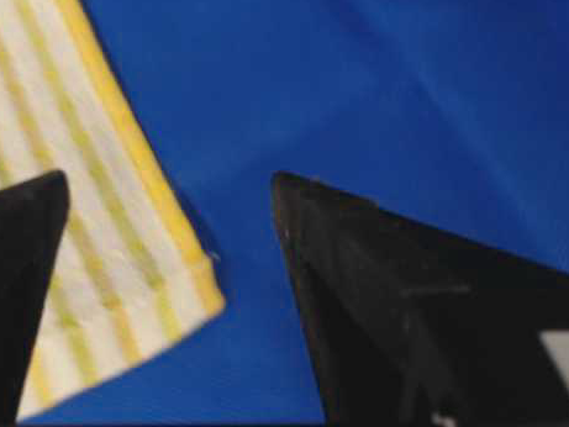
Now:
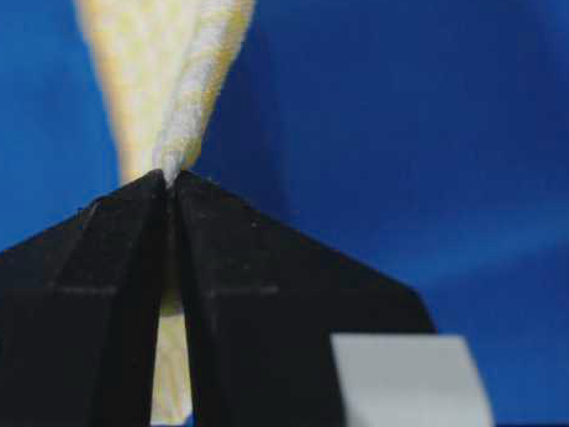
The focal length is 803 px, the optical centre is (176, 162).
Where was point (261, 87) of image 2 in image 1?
out of view
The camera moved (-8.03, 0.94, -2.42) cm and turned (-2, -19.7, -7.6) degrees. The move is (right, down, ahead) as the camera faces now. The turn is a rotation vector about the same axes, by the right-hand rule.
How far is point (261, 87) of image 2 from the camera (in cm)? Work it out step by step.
In image 1: out of view, so can't triangulate
Depth ≈ 30.9 cm
